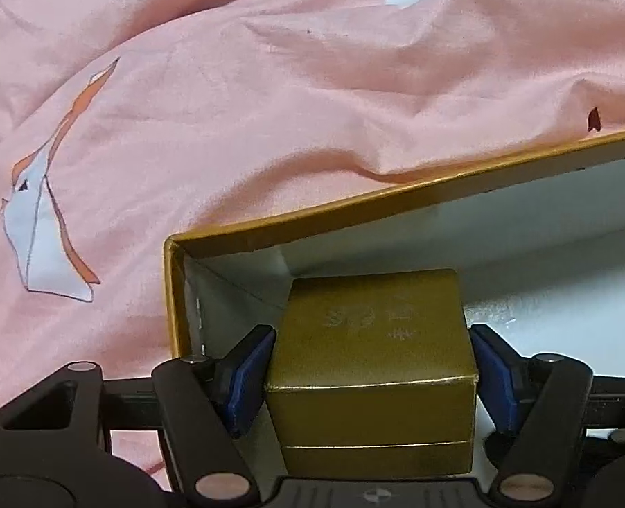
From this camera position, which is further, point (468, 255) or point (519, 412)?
point (468, 255)

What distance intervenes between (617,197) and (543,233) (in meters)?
0.035

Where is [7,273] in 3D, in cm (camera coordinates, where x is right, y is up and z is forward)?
(-16.8, -1.4, 24.8)

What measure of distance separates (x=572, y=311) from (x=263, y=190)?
0.490 ft

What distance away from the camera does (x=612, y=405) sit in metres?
0.086

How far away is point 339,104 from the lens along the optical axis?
0.813 ft

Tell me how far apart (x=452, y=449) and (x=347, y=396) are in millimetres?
33

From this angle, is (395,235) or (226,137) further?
(226,137)

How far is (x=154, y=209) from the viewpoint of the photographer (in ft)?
0.727

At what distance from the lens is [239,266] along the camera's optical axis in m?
0.156

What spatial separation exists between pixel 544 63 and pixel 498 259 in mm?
110

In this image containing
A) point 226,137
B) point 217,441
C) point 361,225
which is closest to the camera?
point 217,441

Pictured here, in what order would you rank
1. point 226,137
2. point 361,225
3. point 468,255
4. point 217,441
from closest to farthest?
point 217,441 < point 361,225 < point 468,255 < point 226,137

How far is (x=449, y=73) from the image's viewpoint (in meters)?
0.245

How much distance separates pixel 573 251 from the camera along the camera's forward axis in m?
0.219

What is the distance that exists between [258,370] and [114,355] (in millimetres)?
119

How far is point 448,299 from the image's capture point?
147mm

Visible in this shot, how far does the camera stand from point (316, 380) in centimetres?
12.4

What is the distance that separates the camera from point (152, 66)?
0.253 m

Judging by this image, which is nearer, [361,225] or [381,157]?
[361,225]

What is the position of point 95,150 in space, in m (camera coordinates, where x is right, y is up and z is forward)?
(-0.110, 0.049, 0.240)

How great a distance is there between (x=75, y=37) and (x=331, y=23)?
161 mm

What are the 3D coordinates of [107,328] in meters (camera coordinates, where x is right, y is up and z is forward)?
(-0.090, -0.033, 0.213)
